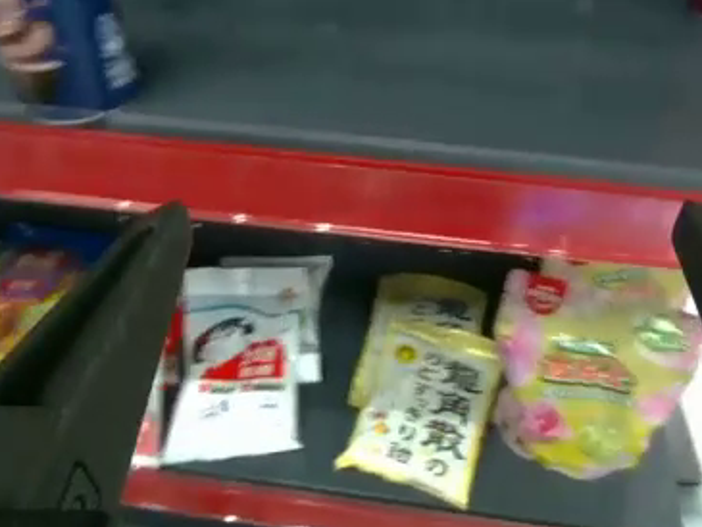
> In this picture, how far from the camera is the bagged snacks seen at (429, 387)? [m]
0.677 meters.
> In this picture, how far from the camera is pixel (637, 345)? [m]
0.529 meters.
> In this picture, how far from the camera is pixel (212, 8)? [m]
0.435 meters.
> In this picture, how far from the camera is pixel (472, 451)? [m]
0.635 meters.
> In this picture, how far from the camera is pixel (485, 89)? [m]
0.350 meters.
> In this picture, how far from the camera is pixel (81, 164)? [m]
0.324 meters.
